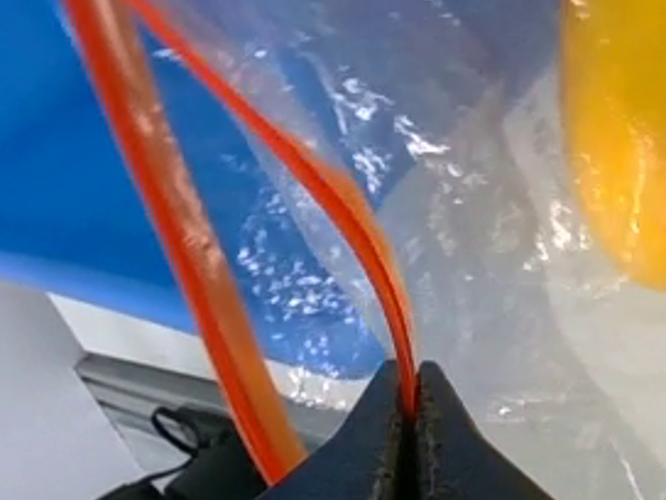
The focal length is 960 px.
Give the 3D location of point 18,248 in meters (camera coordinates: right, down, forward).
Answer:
(-0.131, -0.002, 0.410)

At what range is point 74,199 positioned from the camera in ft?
1.432

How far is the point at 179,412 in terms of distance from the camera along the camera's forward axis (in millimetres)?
764

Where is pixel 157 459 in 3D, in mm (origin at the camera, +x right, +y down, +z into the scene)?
(-168, 197, 937)

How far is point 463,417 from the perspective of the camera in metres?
0.112

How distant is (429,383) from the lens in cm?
12.9

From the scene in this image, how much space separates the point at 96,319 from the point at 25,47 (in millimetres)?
354

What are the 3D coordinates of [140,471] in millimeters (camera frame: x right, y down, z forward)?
(-199, 226, 1011)

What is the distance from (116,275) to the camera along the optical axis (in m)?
0.344

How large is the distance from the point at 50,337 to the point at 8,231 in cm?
54.1

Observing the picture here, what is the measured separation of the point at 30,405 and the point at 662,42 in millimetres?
840

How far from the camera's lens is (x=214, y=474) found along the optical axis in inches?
26.96

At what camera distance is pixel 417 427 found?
0.377 feet

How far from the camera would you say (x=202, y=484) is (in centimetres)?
67.9

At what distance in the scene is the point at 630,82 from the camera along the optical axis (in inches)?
8.42
